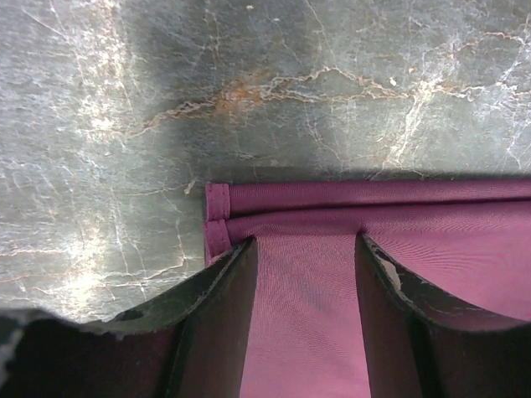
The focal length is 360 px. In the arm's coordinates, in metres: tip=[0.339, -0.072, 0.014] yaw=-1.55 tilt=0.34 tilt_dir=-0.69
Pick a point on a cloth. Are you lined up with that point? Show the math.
Cloth: at (518, 243)
Going straight down, the gripper lands at: (301, 239)
Offset right in the picture: about 0.118 m
Offset up in the picture: about -0.030 m
Picture right, in the arm's axes = (cos(yaw), sin(yaw)) = (cos(-1.55), sin(-1.55)) = (0.021, -1.000)
Picture up, in the arm's axes = (-sin(yaw), cos(yaw)) = (1.000, 0.021)
Move = offset right * picture right + offset up * picture up = 0.118 * (0.021, -1.000) + (-0.030) * (1.000, 0.021) = (-0.028, -0.119) m
New position = tip + move = (0.339, -0.072) + (-0.028, -0.119) = (0.311, -0.191) m
Distance to move = sqrt((-0.028)^2 + (-0.119)^2) = 0.122 m
Lined up (within 0.02 m)? 0.122 >= 0.02, so no
